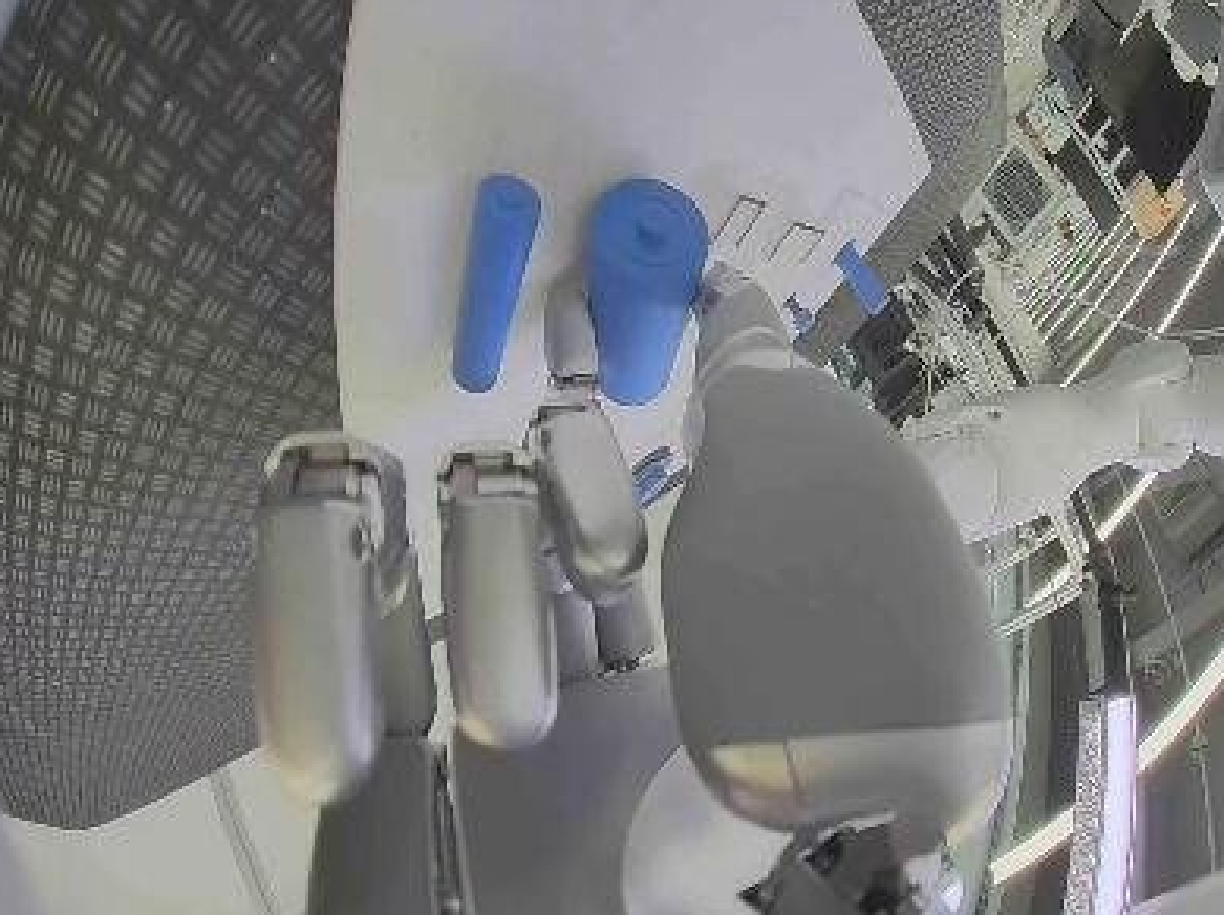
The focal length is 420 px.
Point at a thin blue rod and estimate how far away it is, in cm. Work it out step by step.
Pixel: (495, 278)
Edge pixels: (477, 389), (512, 179)
Size in pixels = √((512 - 477)² + (389 - 179)²) = 213 px
True size ≈ 4.7 cm
Depth = focal length · true size / size in pixels = 420 · 4.7 / 213 = 9.3 cm
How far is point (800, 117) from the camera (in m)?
0.14
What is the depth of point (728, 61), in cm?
10.2
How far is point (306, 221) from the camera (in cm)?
6.4
